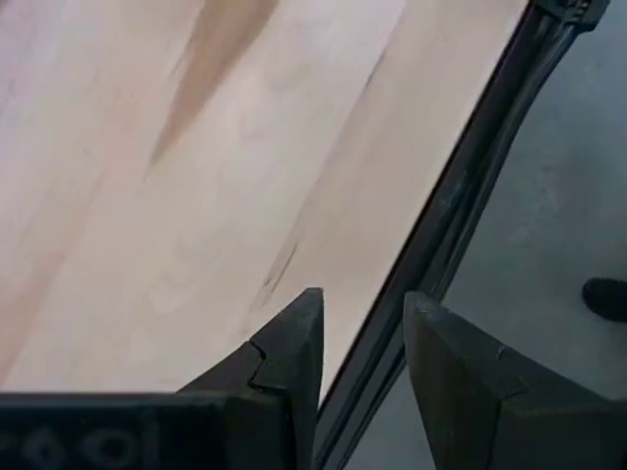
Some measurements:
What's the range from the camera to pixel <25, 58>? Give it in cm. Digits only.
19.6

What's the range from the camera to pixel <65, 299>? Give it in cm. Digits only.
20.1

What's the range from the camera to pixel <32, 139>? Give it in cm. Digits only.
19.7

